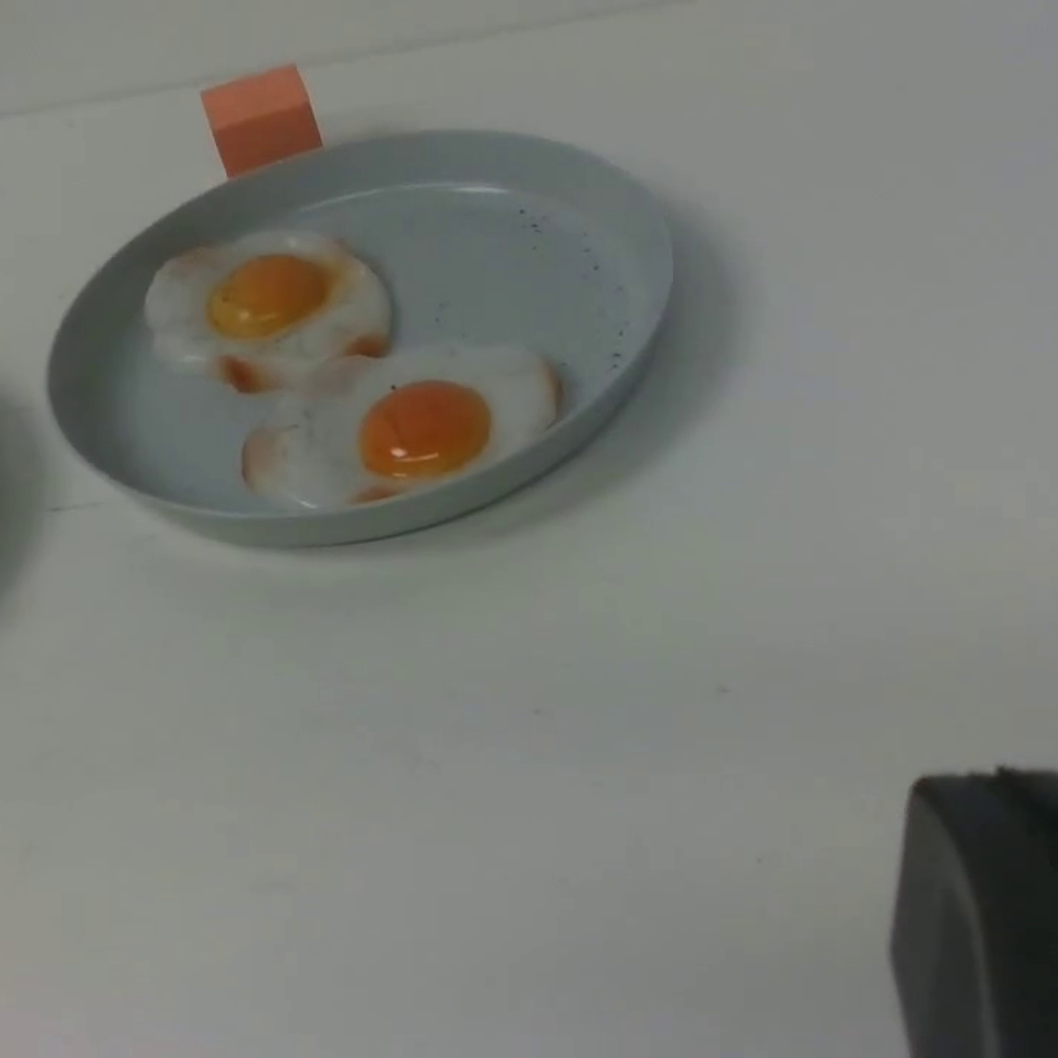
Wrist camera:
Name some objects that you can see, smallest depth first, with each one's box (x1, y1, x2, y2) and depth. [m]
- fried egg: [241, 342, 561, 508]; 0.371 m
- fried egg: [144, 231, 391, 392]; 0.416 m
- gray round plate: [48, 131, 673, 547]; 0.426 m
- orange block: [201, 65, 322, 178]; 0.455 m

